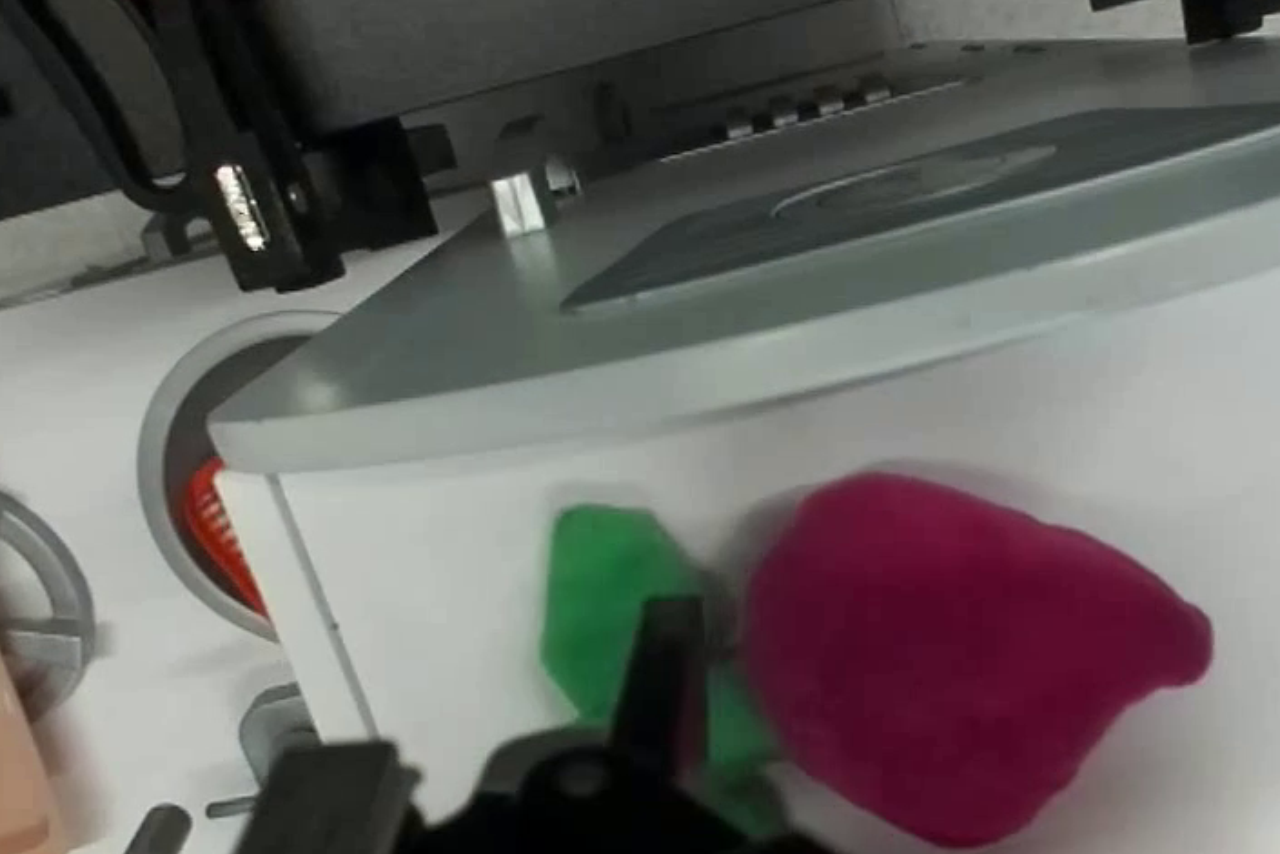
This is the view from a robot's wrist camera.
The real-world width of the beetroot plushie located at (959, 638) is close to 5.8cm.
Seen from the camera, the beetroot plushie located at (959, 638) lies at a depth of 19.6cm.
